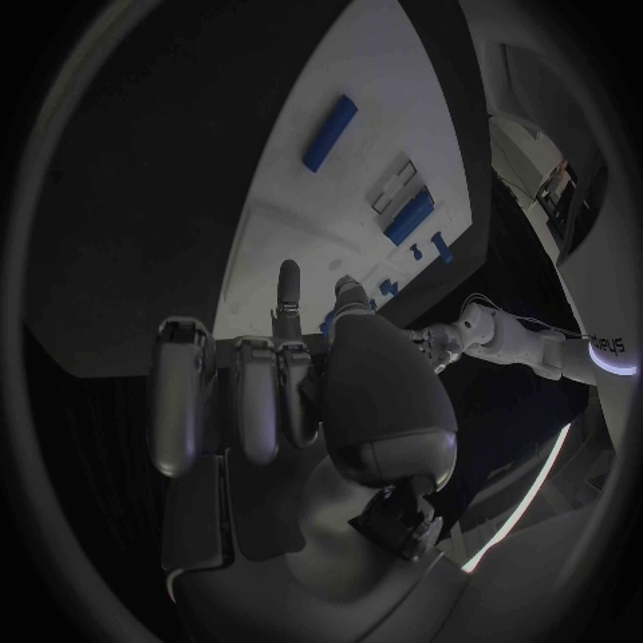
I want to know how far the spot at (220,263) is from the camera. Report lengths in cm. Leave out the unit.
18
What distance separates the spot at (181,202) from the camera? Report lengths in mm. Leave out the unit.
112
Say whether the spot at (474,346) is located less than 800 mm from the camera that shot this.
Yep.
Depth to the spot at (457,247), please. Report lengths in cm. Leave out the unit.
35
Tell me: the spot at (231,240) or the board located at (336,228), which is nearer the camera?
spot at (231,240)
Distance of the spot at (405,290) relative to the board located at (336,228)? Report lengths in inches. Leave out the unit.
12
